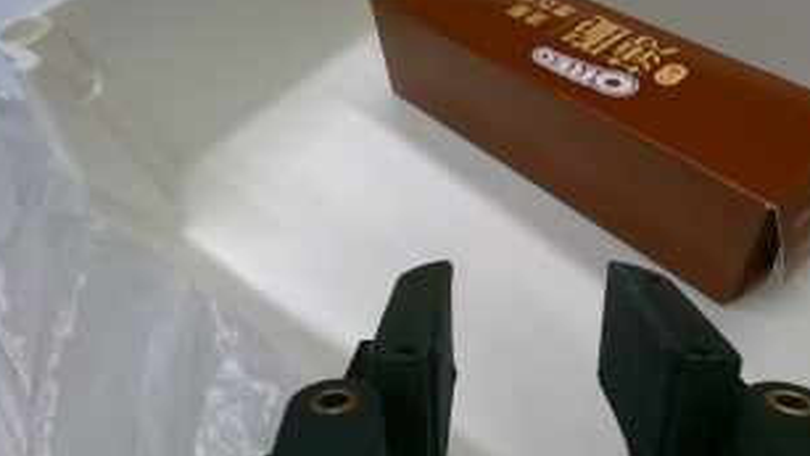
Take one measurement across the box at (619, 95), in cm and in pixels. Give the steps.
Actual size ≈ 6.9 cm
Edges: (574, 206), (648, 25)
Size in the image = sqrt((648 - 574)^2 + (206 - 25)^2) = 196 px
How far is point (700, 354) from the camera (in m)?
0.075
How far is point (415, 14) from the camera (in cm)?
22.7
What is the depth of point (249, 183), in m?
0.250
